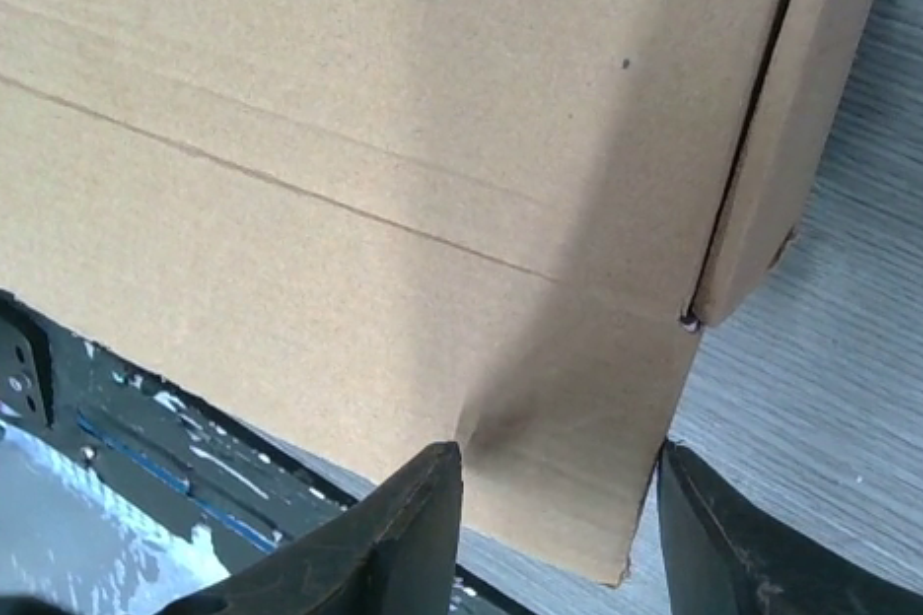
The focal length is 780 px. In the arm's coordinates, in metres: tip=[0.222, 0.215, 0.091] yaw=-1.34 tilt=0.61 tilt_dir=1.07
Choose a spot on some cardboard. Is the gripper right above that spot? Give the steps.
Cardboard: pixel (369, 154)
Going straight down, the gripper lands at: (552, 452)
Gap right in the picture ~ -0.036 m
Gap up in the picture ~ 0.054 m
Picture right, in the arm's axes = (cos(yaw), sin(yaw)) = (cos(-1.34), sin(-1.34)) = (0.229, -0.973)
Picture up, in the arm's axes = (-sin(yaw), cos(yaw)) = (0.973, 0.229)
Move = gap right * picture right + gap up * picture up = -0.036 * (0.229, -0.973) + 0.054 * (0.973, 0.229) = (0.044, 0.047) m
Goal = tip + move = (0.222, 0.215) + (0.044, 0.047) = (0.266, 0.262) m
Distance to move = sqrt(0.044**2 + 0.047**2) = 0.064 m
Lined up (within 0.02 m)? 0.064 >= 0.02, so no
